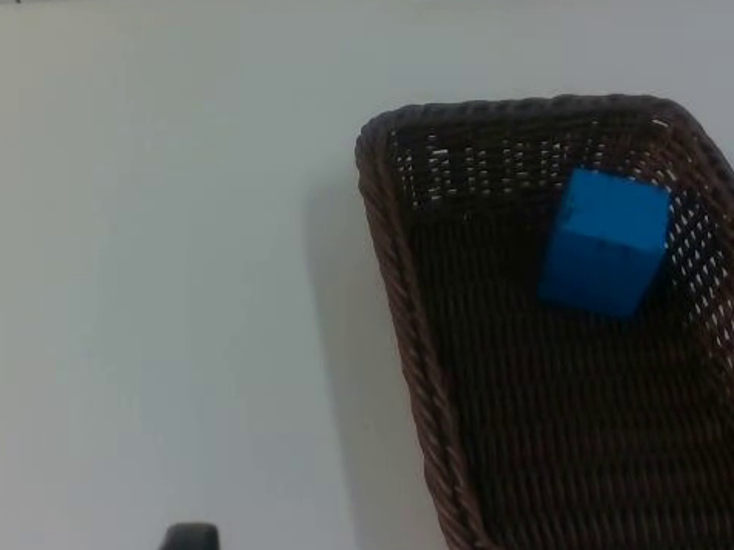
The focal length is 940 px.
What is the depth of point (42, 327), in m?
0.52
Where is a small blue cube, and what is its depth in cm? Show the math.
Location: (605, 254)
Endpoints: (591, 310), (624, 179)
Apparent size = √((624 − 591)² + (310 − 179)²) = 135 px
Actual size ≈ 6.8 cm
Distance from the camera = focal length × actual size ÷ apparent size = 940 × 6.8 ÷ 135 = 47.3 cm
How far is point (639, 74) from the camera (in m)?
0.66
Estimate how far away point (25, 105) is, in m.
0.65
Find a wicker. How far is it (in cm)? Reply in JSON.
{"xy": [577, 429], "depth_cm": 46.1}
